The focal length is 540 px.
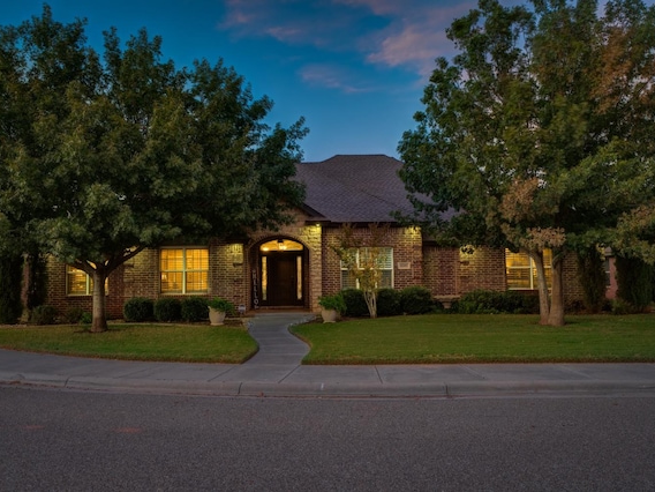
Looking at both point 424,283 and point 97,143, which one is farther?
point 424,283

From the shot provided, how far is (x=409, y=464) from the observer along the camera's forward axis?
4.61 meters

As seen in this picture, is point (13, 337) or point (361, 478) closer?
point (361, 478)

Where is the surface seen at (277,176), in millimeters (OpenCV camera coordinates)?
(-1466, -2033, 15652)

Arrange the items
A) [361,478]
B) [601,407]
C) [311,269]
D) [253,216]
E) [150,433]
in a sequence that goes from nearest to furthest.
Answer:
1. [361,478]
2. [150,433]
3. [601,407]
4. [253,216]
5. [311,269]

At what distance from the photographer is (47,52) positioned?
12884 mm

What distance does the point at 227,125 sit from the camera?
1379 cm

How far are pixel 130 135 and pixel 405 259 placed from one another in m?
11.0

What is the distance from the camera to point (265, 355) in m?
10.7

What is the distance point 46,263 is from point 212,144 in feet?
31.2

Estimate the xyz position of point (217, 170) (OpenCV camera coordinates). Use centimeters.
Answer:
(-274, -188, 1330)

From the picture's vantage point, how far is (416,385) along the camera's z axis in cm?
770

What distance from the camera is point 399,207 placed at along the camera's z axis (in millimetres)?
21119

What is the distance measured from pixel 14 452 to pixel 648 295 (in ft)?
66.2

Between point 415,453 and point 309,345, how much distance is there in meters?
7.09

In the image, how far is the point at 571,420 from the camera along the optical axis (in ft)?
19.9

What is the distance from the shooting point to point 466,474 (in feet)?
14.4

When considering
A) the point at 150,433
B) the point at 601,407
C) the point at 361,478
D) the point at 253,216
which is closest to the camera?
the point at 361,478

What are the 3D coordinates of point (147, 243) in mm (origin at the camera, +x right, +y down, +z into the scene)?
(-4293, -68, 12681)

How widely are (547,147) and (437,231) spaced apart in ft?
15.2

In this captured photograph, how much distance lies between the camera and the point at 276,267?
859 inches

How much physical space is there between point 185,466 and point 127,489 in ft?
1.98

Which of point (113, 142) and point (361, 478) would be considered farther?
point (113, 142)
